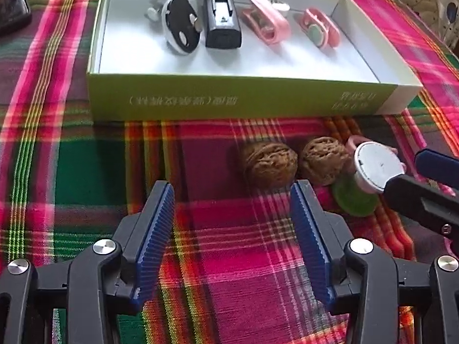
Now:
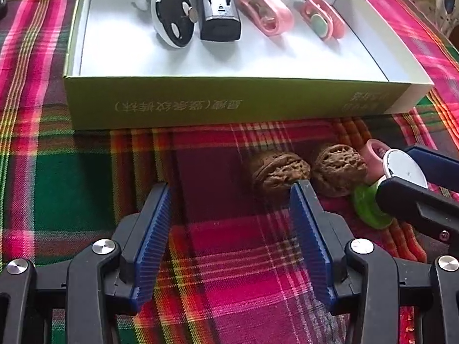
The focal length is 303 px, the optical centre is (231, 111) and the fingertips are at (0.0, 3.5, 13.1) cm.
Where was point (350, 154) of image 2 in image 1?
[334, 145]
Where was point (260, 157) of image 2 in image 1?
[252, 146]
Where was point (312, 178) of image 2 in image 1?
[299, 166]
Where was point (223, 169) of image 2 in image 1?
[222, 157]
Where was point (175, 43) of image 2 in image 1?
[183, 50]
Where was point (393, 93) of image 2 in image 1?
[382, 94]
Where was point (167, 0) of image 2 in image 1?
[176, 11]
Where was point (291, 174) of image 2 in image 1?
[278, 160]
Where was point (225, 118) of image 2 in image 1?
[225, 113]
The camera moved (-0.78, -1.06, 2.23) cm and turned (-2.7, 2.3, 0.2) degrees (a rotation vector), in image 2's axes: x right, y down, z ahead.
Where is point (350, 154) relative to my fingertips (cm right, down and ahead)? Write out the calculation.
Match in image 1: (334, 145)
Lens distortion: too large to triangulate
Depth: about 14.0 cm
Right of the camera: about 5.9 cm
Down from the camera: about 2.1 cm
Offset = (right, down, depth) - fingertips = (5.9, 2.1, 14.0) - (0.0, 3.5, 13.1) = (5.9, -1.4, 0.9) cm
Would the fingertips close on that exact spot? no
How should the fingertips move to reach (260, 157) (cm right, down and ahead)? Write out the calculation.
Match in image 1: (252, 146)
Lens distortion: small
With the camera's turn undone = (252, 146) rotated by (2.7, -2.3, -0.2) degrees = (240, 131)
Parallax in y = 131 - 157 = -26 px
Pixels from centre = 131 - 111 = 20 px
Depth = (focal length * move down - pixels from centre * move ahead) / parallax = (303 * (-1.06) - 20 * 2.23) / (-26) = (-321.18 - 44.6) / (-26) = -365.78 / (-26) = 14.1 cm
Right of the camera = (x - centre x) * depth / focal length = (260 - 231) * 14.1 / 303 = 1.3 cm
Down from the camera = (y - centre y) * depth / focal length = (157 - 111) * 14.1 / 303 = 2.1 cm
Offset = (right, down, depth) - fingertips = (1.3, 2.1, 14.1) - (0.0, 3.5, 13.1) = (1.3, -1.4, 1.0) cm
Would the fingertips close on that exact spot? maybe
